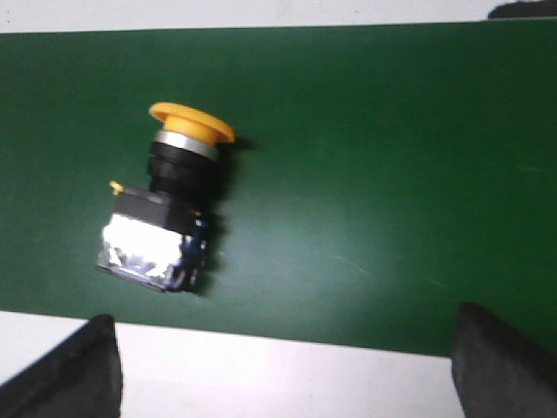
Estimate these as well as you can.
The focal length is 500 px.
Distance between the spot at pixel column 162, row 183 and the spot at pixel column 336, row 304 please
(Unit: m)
About 0.091 m

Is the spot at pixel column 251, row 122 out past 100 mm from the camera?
Yes

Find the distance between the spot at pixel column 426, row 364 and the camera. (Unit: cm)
About 27.0 cm

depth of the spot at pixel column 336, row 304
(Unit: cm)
About 21.7 cm

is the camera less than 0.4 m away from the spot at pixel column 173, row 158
Yes

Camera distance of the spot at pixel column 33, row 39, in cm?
About 27.7 cm

